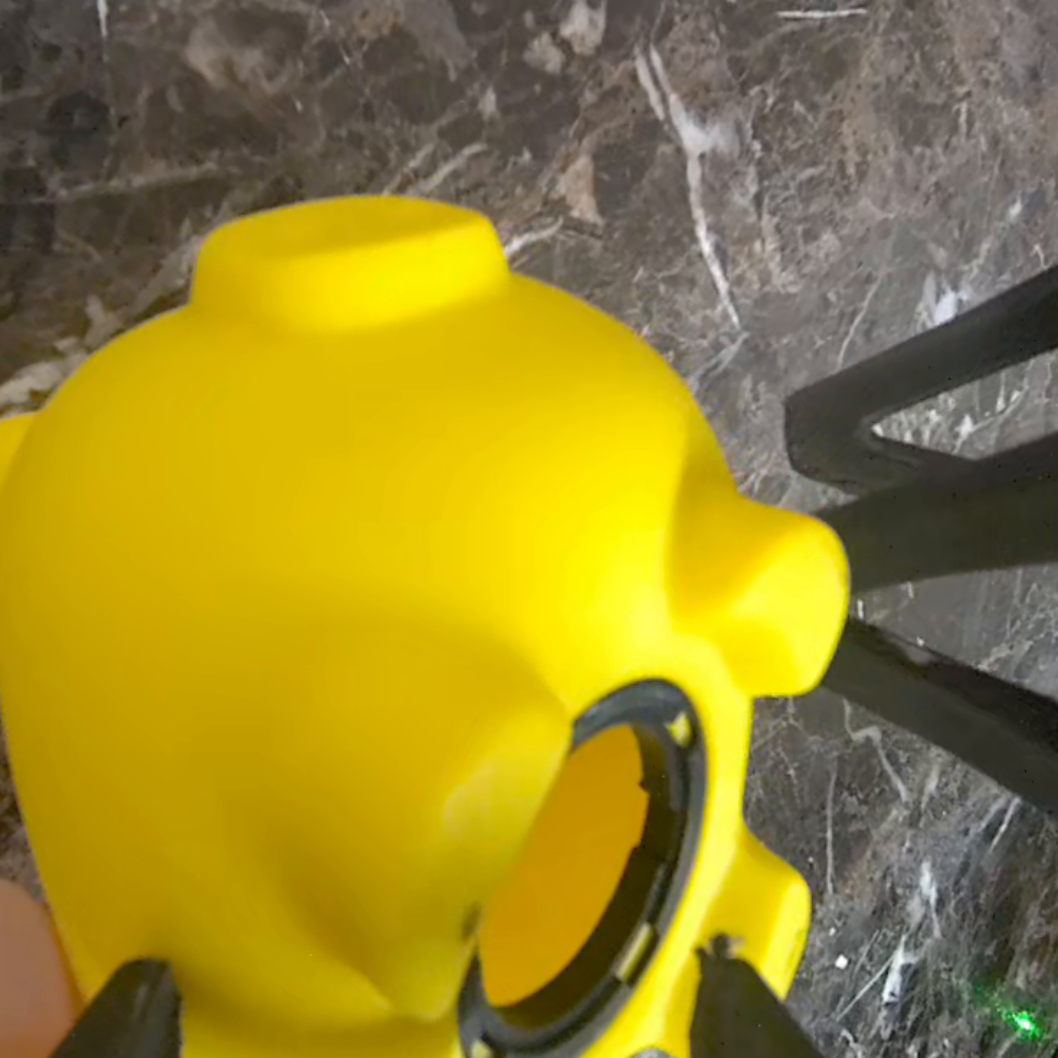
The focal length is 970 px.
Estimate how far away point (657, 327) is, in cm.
24.1
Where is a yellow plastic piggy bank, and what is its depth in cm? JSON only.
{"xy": [402, 611], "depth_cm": 8.6}
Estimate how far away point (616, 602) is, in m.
0.097
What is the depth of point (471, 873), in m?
0.082
